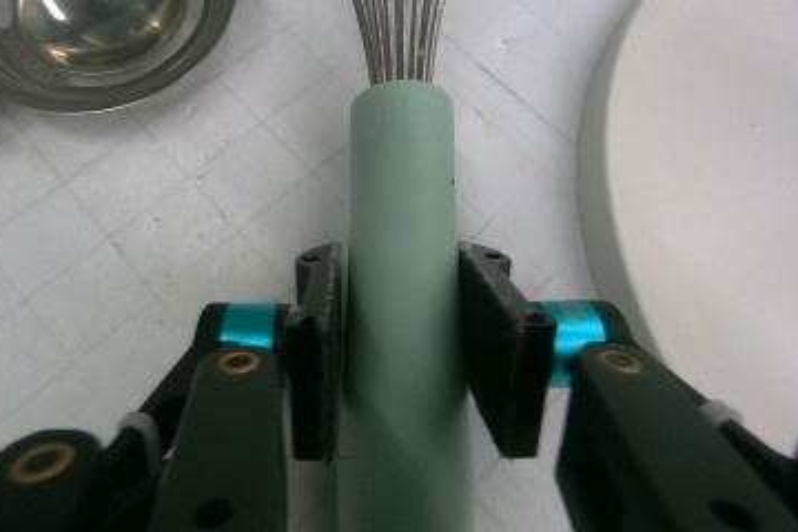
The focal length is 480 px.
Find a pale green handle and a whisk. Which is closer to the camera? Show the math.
Pale green handle: pixel (404, 462), depth ~ 7.6 cm
Whisk: pixel (404, 47), depth ~ 9.8 cm
Compare the depths: 7.6 < 9.8
Closer to the camera: pale green handle
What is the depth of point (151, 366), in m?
0.11
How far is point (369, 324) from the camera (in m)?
0.08
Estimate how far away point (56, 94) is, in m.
0.11
